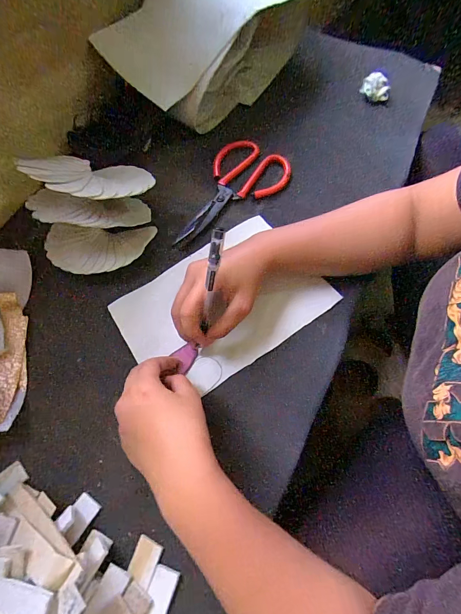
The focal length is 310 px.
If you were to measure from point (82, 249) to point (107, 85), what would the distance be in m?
0.218

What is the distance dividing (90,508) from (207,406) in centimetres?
13.6

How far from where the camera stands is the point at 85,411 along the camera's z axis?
33.2cm

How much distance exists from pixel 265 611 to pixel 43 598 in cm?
15.4

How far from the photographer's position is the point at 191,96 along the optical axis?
440 millimetres

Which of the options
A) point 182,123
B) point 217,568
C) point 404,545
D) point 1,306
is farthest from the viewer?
point 182,123

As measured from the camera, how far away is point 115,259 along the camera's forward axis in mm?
368

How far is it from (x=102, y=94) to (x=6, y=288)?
0.275 metres

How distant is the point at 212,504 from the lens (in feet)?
0.758

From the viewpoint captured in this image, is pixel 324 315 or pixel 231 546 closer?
pixel 231 546

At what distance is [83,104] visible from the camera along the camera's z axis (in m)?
0.407

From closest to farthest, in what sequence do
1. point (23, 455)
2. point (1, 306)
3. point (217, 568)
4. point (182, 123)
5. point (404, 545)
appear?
point (217, 568), point (404, 545), point (23, 455), point (1, 306), point (182, 123)

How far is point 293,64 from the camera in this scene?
1.691 ft

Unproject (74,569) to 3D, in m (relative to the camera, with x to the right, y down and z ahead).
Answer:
(-0.116, 0.194, 0.231)

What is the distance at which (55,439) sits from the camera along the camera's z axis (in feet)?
1.029

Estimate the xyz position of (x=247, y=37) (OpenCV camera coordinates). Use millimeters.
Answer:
(24, -373, 432)

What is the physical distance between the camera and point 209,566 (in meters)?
0.222

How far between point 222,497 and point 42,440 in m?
0.197

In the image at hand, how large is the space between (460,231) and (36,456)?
49.9 cm

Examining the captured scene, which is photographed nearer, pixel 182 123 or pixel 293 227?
pixel 293 227

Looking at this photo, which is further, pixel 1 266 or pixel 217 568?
pixel 1 266

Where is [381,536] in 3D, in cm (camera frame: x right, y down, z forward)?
(12.8, 19.6, 26.6)

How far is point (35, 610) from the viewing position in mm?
215
